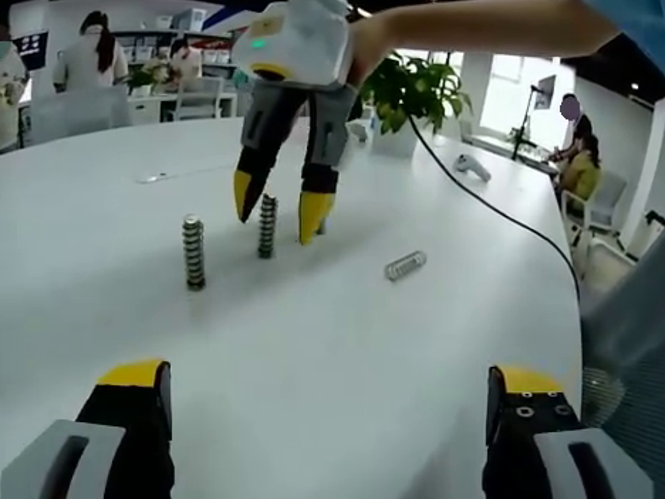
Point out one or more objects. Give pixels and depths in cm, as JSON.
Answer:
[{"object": "bare metal pin", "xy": [402, 265], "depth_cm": 28.2}]

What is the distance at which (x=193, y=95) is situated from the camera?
8.016 feet

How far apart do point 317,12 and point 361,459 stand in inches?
9.84

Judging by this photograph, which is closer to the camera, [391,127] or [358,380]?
[358,380]

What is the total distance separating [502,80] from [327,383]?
6.10m

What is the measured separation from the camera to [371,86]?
75.1 cm

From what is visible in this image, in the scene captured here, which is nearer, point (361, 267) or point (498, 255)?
point (361, 267)

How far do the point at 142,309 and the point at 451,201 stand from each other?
1.707ft

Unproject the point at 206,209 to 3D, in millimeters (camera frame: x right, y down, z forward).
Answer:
(-153, -47, 341)

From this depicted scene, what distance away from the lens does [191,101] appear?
8.206 ft

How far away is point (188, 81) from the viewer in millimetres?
2328

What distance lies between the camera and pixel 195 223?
193 mm

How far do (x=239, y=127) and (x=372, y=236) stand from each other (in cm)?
77.3

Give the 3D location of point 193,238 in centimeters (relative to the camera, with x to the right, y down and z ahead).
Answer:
(-9.7, -0.7, 19.6)

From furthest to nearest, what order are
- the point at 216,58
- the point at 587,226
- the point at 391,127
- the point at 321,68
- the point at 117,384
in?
the point at 216,58 > the point at 587,226 > the point at 391,127 > the point at 321,68 > the point at 117,384

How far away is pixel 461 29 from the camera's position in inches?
7.85

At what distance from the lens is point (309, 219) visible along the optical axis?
0.25m

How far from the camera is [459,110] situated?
791mm
